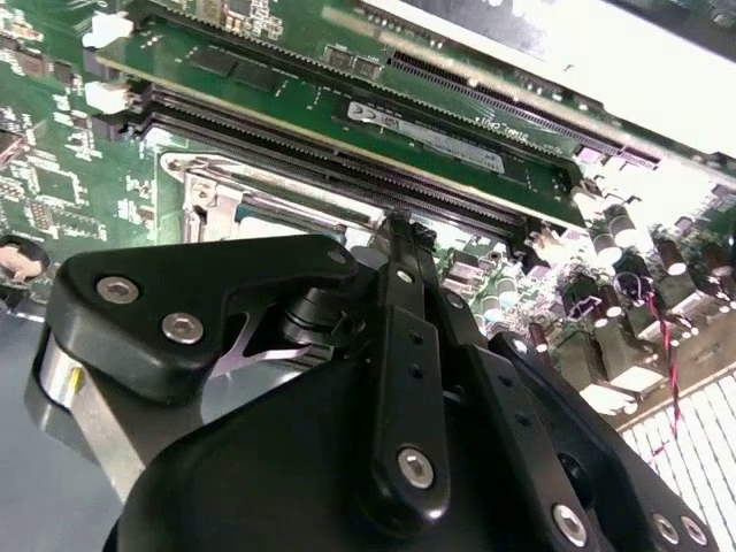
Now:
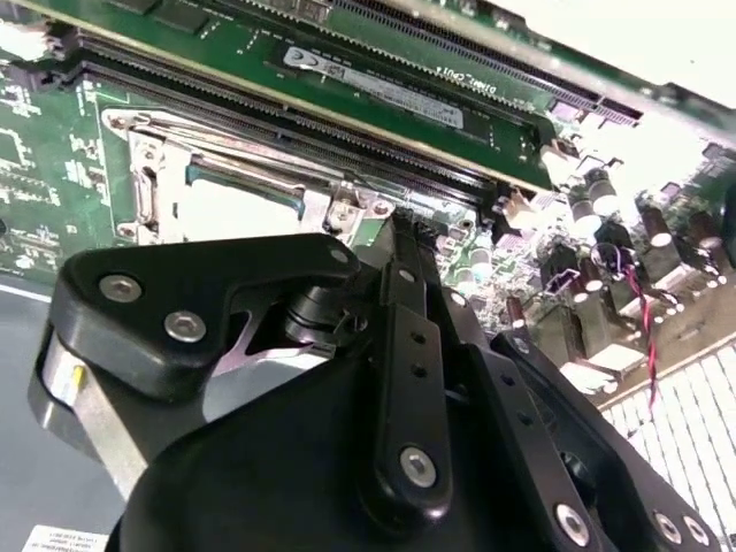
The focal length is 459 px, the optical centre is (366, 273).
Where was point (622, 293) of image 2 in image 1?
[639, 319]
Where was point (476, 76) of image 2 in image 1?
[511, 125]
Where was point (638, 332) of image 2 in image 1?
[655, 355]
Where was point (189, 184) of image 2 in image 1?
[237, 221]
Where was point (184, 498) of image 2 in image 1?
on the gripper
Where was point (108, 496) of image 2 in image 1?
hidden
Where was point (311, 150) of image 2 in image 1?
[356, 190]
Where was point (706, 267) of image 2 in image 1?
[718, 293]
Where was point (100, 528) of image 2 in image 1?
out of view
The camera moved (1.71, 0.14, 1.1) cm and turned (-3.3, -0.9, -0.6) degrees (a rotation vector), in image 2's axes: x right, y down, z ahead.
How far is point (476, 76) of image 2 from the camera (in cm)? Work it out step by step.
Same point in image 1: (511, 125)
Lens distortion: small
With the camera's turn undone = (511, 125) rotated by (3.3, 0.9, 0.6) degrees = (524, 96)
Disparity in x = 524 - 476 = 48 px
Pixels from centre = 524 - 366 = 158 px
Depth = (focal length * move right - pixels from centre * move ahead) / disparity = (459 * 1.71 - 158 * 1.1) / 48 = (784.89 - 173.8) / 48 = 611.09 / 48 = 12.7 cm
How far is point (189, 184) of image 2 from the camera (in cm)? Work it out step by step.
Same point in image 1: (237, 221)
Lens distortion: small
With the camera's turn undone = (237, 221) rotated by (3.3, 0.9, 0.6) degrees = (244, 193)
Disparity in x = 244 - 189 = 55 px
Pixels from centre = 244 - 366 = -122 px
Depth = (focal length * move right - pixels from centre * move ahead) / disparity = (459 * 1.71 - (-122) * 1.1) / 55 = (784.89 - (-134.2)) / 55 = 919.09 / 55 = 16.7 cm
